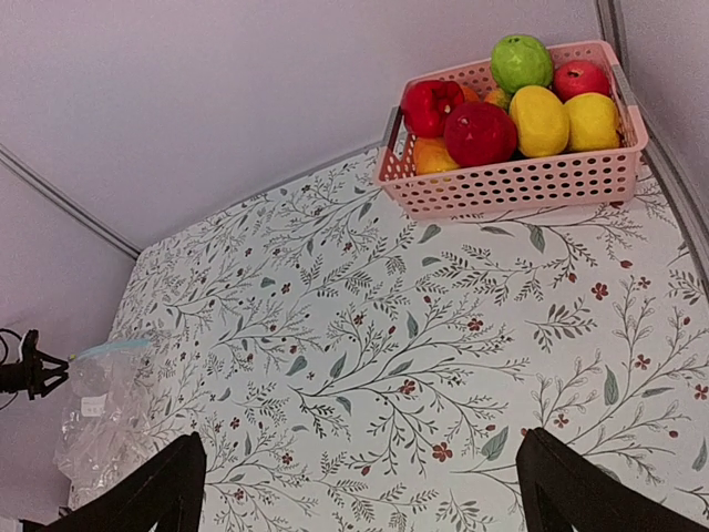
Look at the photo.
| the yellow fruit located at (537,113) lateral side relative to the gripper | right |
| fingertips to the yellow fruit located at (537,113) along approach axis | 28.4 centimeters |
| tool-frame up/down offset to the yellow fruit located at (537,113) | up: 8.4 centimeters |
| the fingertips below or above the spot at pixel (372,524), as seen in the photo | above |
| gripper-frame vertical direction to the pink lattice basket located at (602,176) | up |
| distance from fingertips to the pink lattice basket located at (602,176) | 34.2 centimeters |
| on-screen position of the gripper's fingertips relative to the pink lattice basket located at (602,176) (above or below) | below |
